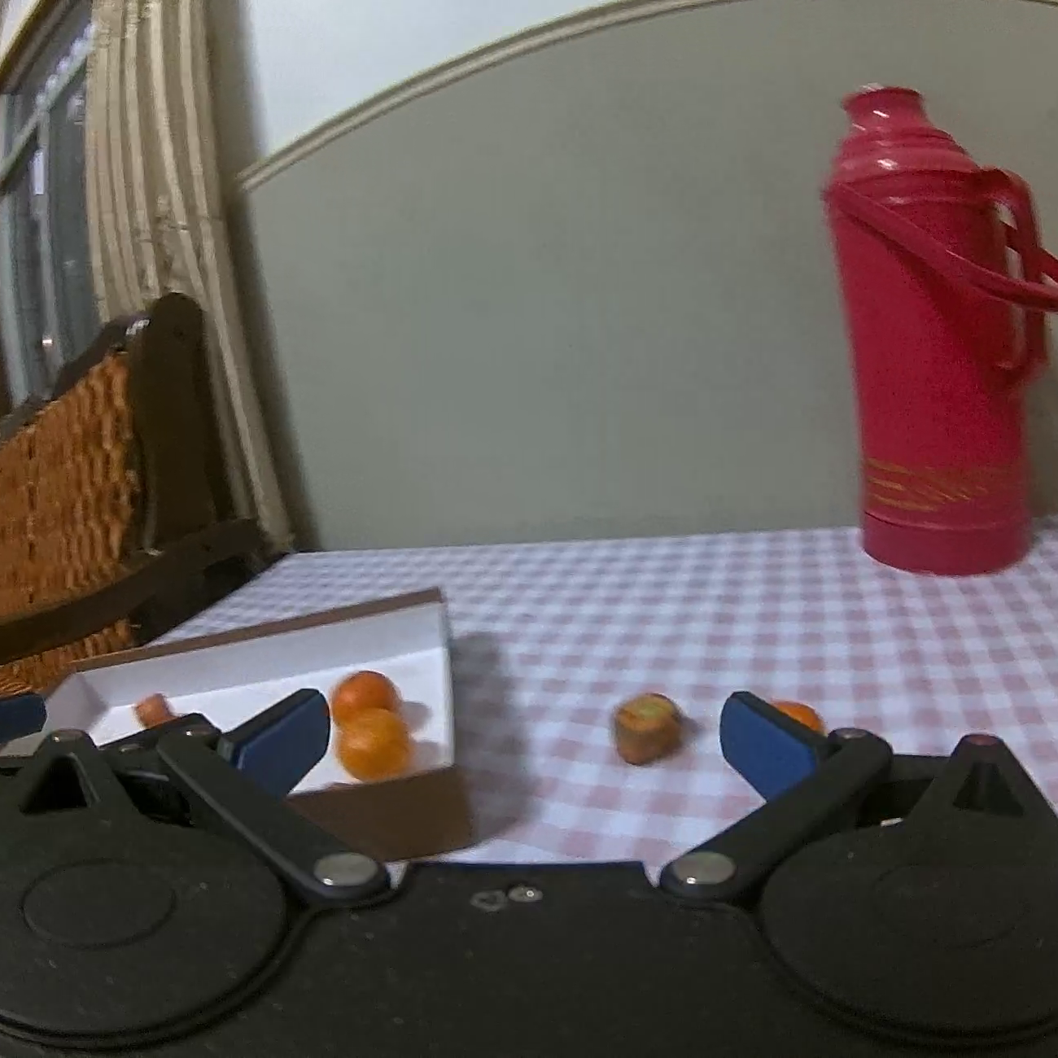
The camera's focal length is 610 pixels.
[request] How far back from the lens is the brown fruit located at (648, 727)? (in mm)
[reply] The camera is 262 mm from the brown fruit located at (648, 727).
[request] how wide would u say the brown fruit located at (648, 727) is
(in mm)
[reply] It measures about 35 mm.
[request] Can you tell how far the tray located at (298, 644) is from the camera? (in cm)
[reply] It's about 40.9 cm away.
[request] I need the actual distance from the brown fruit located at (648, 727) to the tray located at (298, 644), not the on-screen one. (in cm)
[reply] roughly 26.3 cm
